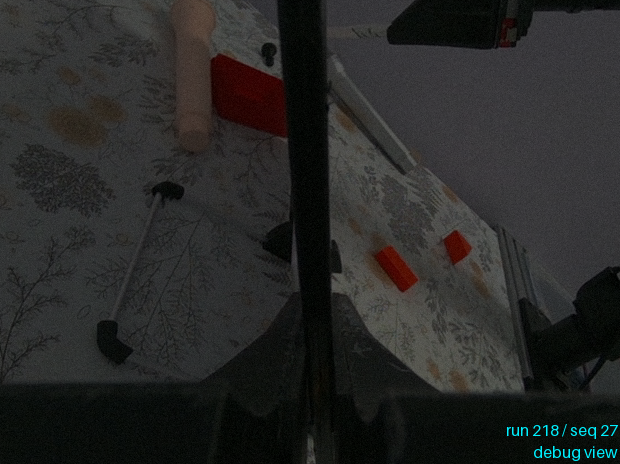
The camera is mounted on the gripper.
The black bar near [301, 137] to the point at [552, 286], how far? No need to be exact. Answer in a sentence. The Euclidean distance from the black bar near [301, 137] to the point at [552, 286] measures 95 cm.
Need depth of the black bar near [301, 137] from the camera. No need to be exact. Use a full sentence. The distance between the camera and the black bar near [301, 137] comes out to 7 cm.
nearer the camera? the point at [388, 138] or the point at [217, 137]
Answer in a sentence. Of the point at [388, 138] and the point at [217, 137], the one in front from the camera's view is the point at [217, 137].
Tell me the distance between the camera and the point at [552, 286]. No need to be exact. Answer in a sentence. Looking through the camera, the point at [552, 286] is about 89 cm away.
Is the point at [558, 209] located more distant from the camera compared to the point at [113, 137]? Yes.
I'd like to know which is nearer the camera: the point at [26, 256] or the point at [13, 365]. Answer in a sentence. When the point at [26, 256] and the point at [13, 365] are compared by distance to the camera, the closer is the point at [13, 365].
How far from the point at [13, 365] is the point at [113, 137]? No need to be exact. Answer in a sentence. The segment joining the point at [113, 137] and the point at [13, 365] has a length of 20 cm.
